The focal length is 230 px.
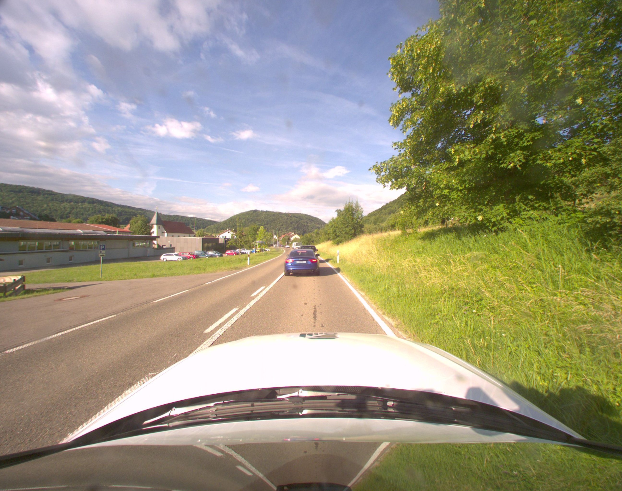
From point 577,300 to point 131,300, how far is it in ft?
34.7

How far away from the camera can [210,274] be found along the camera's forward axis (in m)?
13.8

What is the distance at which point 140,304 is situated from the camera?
20.5ft

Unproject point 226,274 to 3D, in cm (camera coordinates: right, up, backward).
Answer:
(-498, -168, -1307)

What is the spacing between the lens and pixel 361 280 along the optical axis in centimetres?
916

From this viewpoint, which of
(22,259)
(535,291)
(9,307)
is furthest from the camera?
(22,259)

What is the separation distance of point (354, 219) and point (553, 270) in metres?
35.6

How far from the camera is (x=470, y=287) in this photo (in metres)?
5.51

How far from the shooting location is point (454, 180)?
791 cm

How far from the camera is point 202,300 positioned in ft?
21.6

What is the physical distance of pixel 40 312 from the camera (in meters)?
6.13

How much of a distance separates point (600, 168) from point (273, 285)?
9149 mm

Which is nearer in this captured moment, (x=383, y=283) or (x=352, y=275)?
(x=383, y=283)

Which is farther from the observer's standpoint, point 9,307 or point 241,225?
point 241,225

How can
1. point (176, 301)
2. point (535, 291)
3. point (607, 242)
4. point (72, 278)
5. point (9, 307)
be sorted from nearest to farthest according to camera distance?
1. point (535, 291)
2. point (607, 242)
3. point (176, 301)
4. point (9, 307)
5. point (72, 278)

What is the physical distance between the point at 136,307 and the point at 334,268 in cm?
1113

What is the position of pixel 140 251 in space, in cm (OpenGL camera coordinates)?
(-3963, -155, -5265)

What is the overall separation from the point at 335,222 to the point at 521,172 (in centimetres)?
4091

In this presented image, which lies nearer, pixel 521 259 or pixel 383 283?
pixel 521 259

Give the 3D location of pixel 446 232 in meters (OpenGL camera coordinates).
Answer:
(7.72, 0.68, -13.73)

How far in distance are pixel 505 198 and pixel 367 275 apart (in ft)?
19.7

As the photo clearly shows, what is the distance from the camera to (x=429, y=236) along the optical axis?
1604cm

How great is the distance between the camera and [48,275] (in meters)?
23.1
